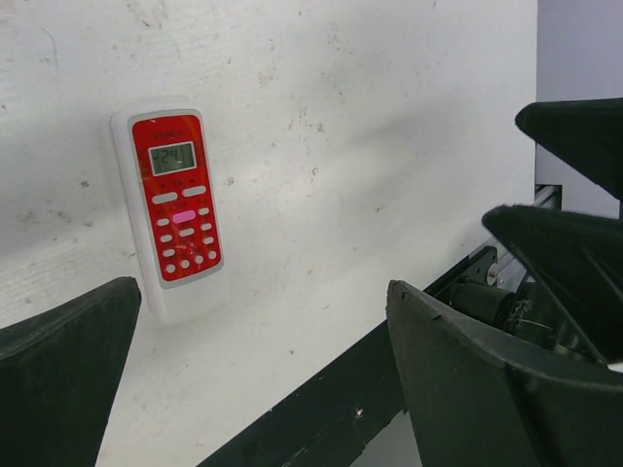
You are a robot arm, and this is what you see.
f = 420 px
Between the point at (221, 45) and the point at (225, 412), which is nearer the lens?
The point at (221, 45) sits closer.

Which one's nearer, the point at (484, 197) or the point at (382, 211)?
The closer one is the point at (382, 211).

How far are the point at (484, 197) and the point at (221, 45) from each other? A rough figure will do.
It's about 388 mm.

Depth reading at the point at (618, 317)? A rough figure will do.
Roughly 181 mm from the viewpoint.

